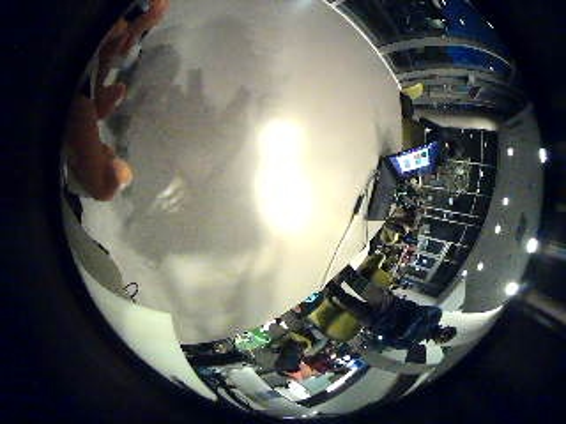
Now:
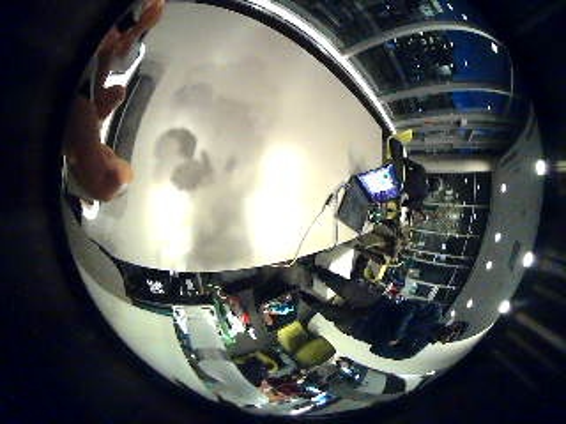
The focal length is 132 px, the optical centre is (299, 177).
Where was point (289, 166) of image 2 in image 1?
[293, 186]
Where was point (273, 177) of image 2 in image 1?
[267, 220]
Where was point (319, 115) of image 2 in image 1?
[329, 68]
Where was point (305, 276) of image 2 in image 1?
hidden
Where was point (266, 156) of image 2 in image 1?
[238, 187]
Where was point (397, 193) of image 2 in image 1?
[428, 169]
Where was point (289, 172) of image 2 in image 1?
[295, 196]
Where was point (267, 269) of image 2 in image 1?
hidden
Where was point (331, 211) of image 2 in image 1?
[361, 215]
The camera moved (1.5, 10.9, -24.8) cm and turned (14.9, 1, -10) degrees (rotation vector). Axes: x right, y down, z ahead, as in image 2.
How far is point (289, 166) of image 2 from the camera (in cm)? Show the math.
Same point in image 1: (293, 186)
Lens distortion: small
With the camera's turn undone = (293, 186) rotated by (-14.9, -1, 10) degrees = (286, 220)
Disparity in y = 220 − 166 = 54 px
Pixels from centre = 220 − 177 = 43 px
Depth = (focal length × move down − pixels from centre × move ahead) / disparity = (132 × 10.9 − 43 × (-24.8)) / 54 = (1438.8 − (-1066.4)) / 54 = 2505.2 / 54 = 46.4 cm
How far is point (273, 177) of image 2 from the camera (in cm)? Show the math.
Same point in image 1: (267, 220)
Lens distortion: small
With the camera's turn undone = (267, 220) rotated by (-14.9, -1, 10) degrees = (249, 255)
Disparity in y = 255 − 177 = 78 px
Pixels from centre = 255 − 177 = 78 px
Depth = (focal length × move down − pixels from centre × move ahead) / disparity = (132 × 10.9 − 78 × (-24.8)) / 78 = (1438.8 − (-1934.4)) / 78 = 3373.2 / 78 = 43.2 cm
